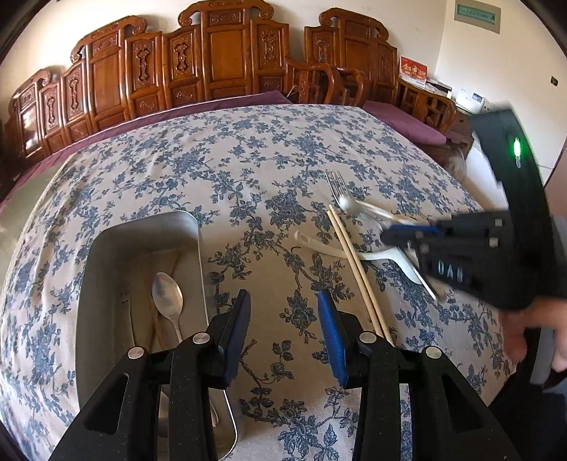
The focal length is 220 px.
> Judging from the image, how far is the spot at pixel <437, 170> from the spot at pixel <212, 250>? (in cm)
49.9 cm.
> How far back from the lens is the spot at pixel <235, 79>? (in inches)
39.5 in.
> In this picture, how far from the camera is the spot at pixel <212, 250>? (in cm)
23.6 cm.
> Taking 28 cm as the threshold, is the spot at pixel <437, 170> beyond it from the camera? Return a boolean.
True
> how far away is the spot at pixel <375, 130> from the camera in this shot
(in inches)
20.9 in.
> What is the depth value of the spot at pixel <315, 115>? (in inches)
22.1 in.
